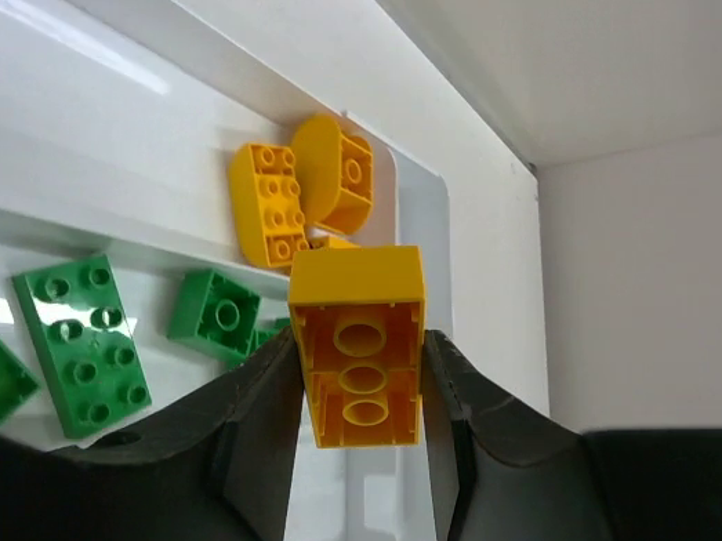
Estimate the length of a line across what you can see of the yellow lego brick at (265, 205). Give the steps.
Actual size ~ 3.5 cm
Edges: (234, 210), (298, 200)
Size in the image = sqrt((298 - 234)**2 + (210 - 200)**2) = 65 px
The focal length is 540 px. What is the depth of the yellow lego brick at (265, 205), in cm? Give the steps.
Depth = focal length * actual size / size in the image = 540 * 3.5 / 65 = 29.1 cm
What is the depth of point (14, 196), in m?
0.192
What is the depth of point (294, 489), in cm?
29.5
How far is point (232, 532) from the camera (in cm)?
7.7
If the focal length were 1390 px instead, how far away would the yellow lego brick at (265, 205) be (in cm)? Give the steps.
Depth = focal length * actual size / size in the image = 1390 * 3.5 / 65 = 74.8 cm
